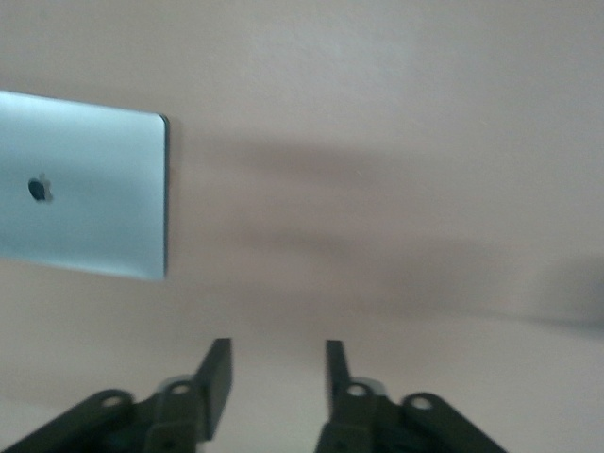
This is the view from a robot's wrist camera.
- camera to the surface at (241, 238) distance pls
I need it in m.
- Roughly 0.464 meters.
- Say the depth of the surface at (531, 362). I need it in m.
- Roughly 0.510 meters.
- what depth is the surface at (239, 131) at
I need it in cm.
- Roughly 41.9 centimeters.
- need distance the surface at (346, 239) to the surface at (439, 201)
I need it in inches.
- Roughly 4.7 inches.
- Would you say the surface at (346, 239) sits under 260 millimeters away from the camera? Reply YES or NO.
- NO.
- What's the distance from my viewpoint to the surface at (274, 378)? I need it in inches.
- Roughly 21.2 inches.
